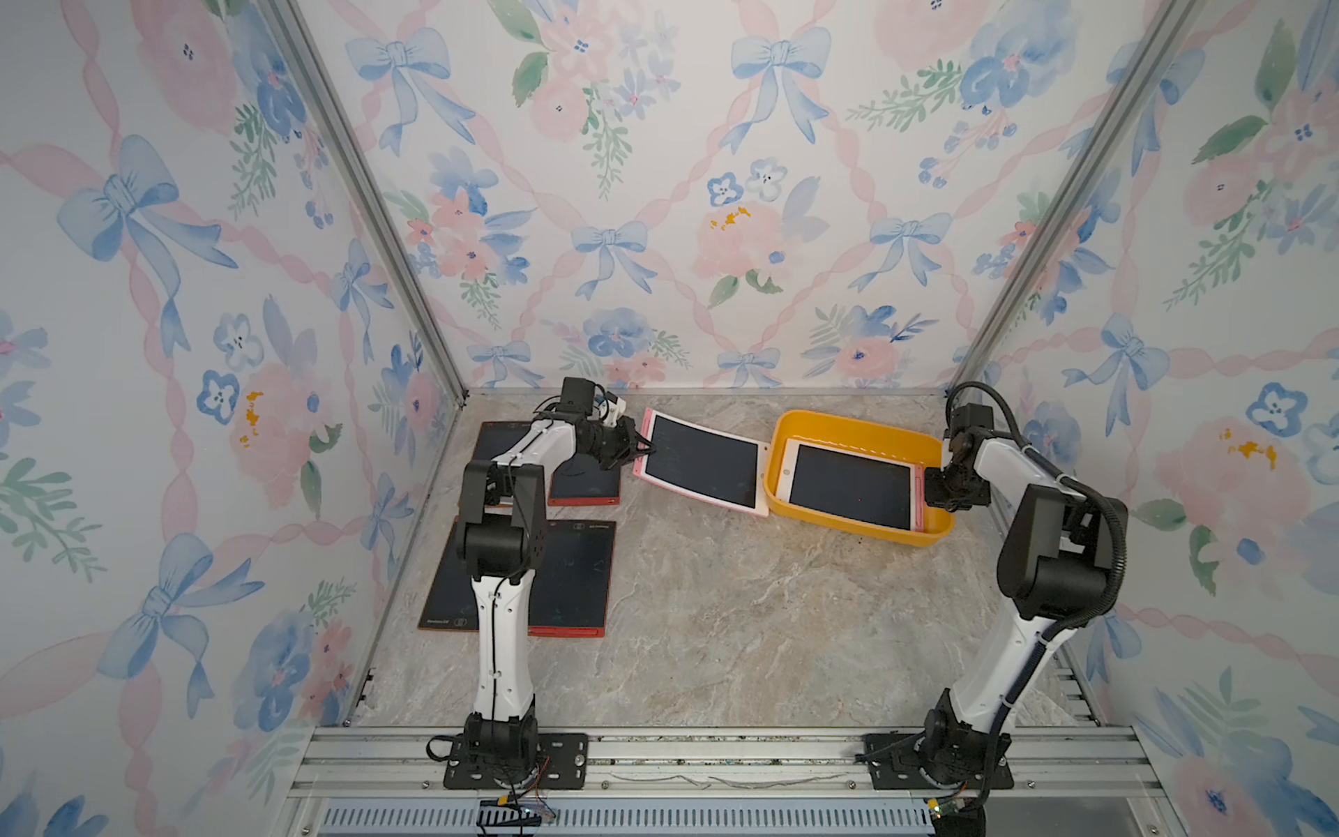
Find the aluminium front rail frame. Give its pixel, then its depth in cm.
(640, 782), 74.2 cm
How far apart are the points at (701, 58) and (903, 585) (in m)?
0.916
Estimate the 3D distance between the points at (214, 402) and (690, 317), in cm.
79.2
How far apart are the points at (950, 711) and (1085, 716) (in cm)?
33.9
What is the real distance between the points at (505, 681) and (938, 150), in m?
1.029
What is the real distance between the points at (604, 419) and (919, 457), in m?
0.658
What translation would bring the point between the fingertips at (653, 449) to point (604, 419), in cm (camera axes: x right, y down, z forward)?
-8.4, -5.5, -8.4
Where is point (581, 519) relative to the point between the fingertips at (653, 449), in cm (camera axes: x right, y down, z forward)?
-13.8, 13.6, -2.0
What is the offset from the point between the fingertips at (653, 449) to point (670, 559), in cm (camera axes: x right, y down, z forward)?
3.6, 20.2, -7.1
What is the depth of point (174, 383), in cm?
54.0
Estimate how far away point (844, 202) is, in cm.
92.5
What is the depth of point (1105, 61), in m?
0.764
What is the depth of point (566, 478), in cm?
107.7
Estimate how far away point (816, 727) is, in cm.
79.1
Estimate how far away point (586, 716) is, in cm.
79.7
